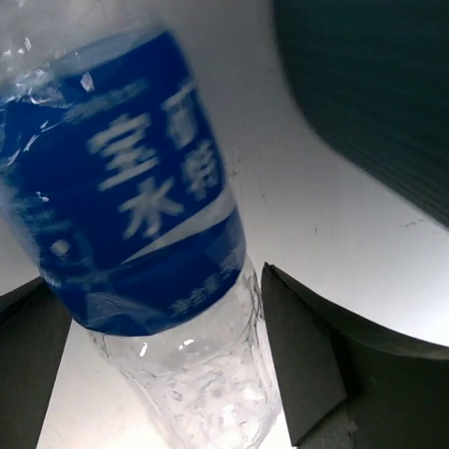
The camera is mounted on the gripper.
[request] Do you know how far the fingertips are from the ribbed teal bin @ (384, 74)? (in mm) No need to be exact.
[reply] 99
